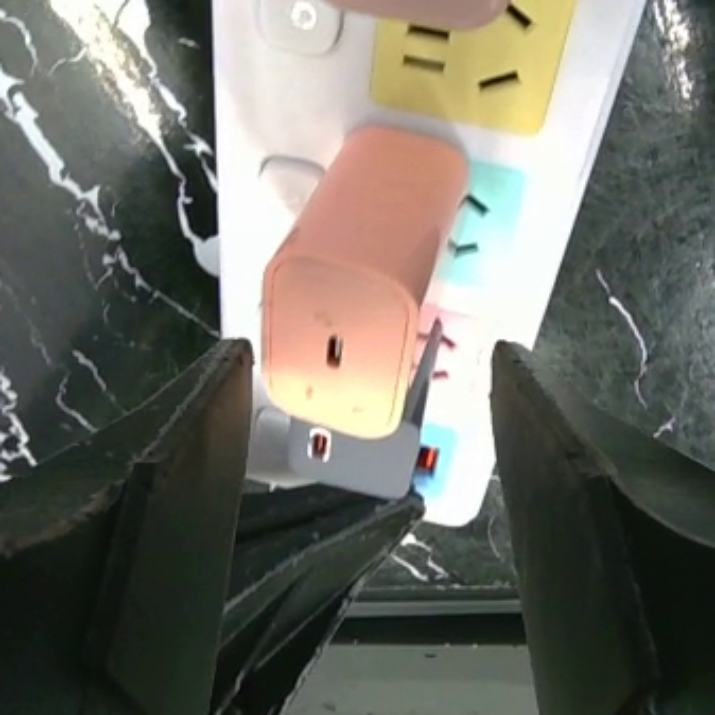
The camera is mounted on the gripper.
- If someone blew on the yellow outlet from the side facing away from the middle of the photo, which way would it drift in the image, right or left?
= left
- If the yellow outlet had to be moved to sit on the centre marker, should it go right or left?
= left
